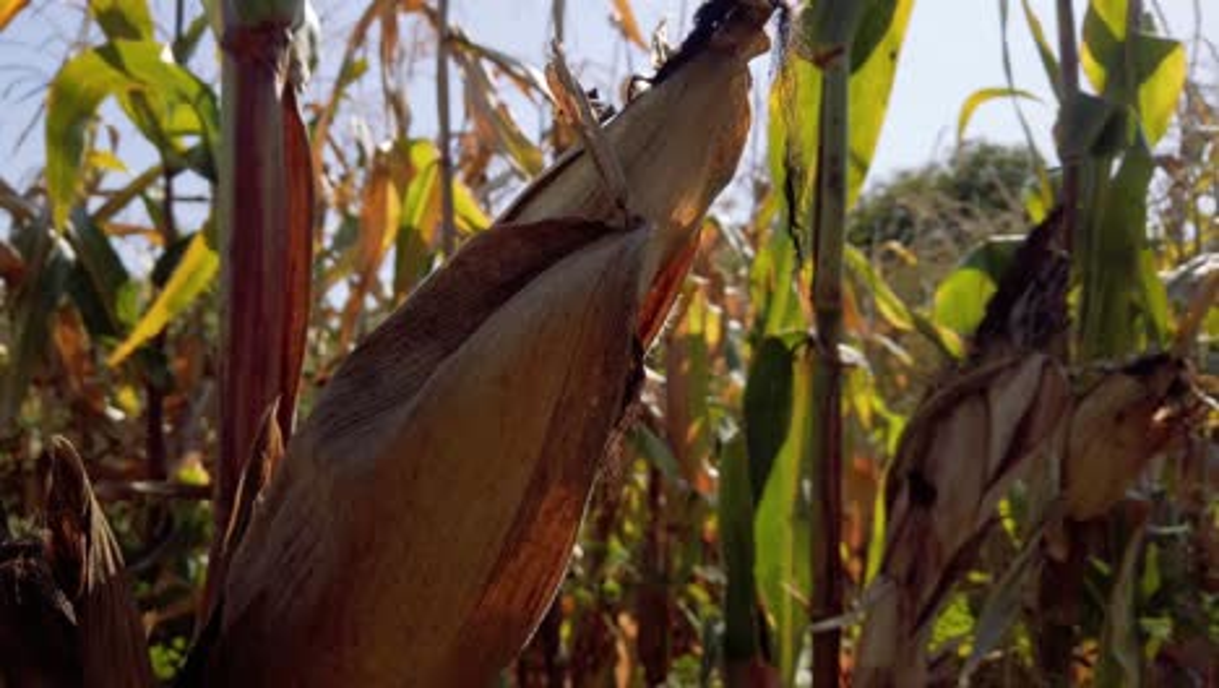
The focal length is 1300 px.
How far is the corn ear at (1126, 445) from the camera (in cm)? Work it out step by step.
Opposite edges: (1183, 361), (1062, 505)
True size ≈ 13.6 cm
Apparent size = sqrt((1183 - 1062)^2 + (505 - 361)^2) = 188 px
Depth = focal length * true size / apparent size = 1300 * 13.6 / 188 = 94.0 cm
